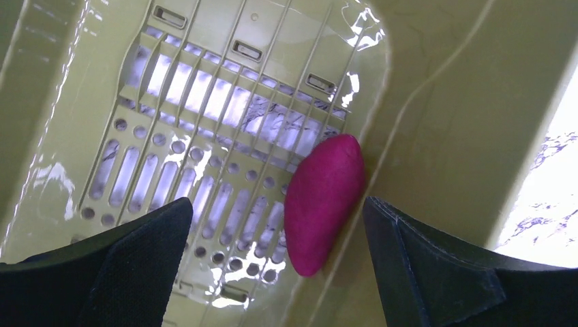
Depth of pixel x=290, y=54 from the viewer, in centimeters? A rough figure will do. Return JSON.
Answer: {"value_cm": 24}
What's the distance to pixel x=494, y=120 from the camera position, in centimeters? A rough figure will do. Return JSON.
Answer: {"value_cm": 13}
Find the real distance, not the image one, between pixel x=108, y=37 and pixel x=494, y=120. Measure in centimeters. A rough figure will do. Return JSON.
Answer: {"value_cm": 26}
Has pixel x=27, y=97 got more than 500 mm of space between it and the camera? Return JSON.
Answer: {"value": false}
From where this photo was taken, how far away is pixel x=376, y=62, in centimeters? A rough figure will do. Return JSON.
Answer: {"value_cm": 25}
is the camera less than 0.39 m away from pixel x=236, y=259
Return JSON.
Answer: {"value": true}
